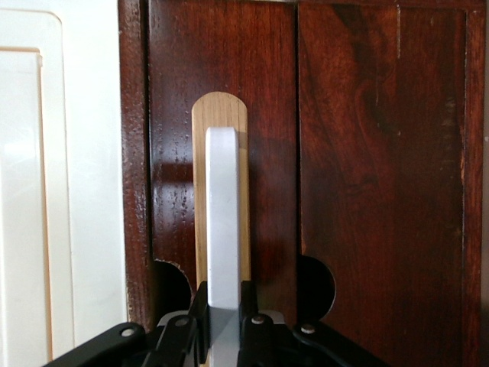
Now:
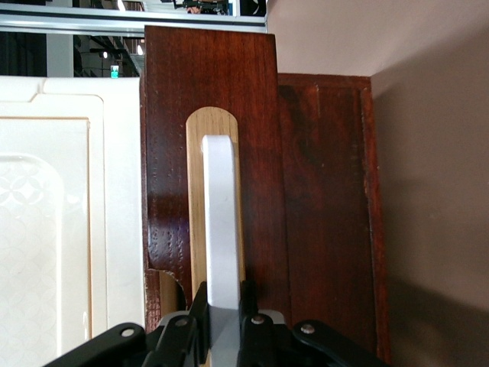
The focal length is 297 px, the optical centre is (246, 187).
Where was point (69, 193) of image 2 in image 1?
[13, 166]
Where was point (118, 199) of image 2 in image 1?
[88, 177]
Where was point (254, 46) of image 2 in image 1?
moved
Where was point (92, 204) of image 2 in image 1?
[48, 184]
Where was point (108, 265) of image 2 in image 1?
[74, 274]
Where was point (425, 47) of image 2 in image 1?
out of view
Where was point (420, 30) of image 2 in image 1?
out of view
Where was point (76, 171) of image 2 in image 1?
[24, 133]
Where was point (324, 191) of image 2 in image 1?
[398, 173]
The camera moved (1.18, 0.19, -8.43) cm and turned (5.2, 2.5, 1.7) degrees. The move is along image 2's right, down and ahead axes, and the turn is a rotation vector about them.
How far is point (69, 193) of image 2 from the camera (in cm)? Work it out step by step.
In image 1: (13, 166)
Lens distortion: small
With the camera's turn undone = (13, 166) rotated by (-5.2, -2.5, -1.7) degrees = (-9, 200)
Disparity in x = -9 - 69 = -78 px
Pixels from centre = -9 - 246 = -255 px
Depth = (focal length × move right - pixels from centre × move ahead) / disparity = (297 × 1.18 - (-255) × (-8.43)) / (-78) = (350.46 - 2149.65) / (-78) = -1799.19 / (-78) = 23.1 cm
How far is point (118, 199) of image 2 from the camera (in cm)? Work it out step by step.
In image 1: (88, 177)
Lens distortion: small
With the camera's turn undone = (88, 177) rotated by (-5.2, -2.5, -1.7) degrees = (71, 209)
Disparity in x = 71 - 118 = -47 px
Pixels from centre = 71 - 246 = -175 px
Depth = (focal length × move right - pixels from centre × move ahead) / disparity = (297 × 1.18 - (-175) × (-8.43)) / (-47) = (350.46 - 1475.25) / (-47) = -1124.79 / (-47) = 23.9 cm
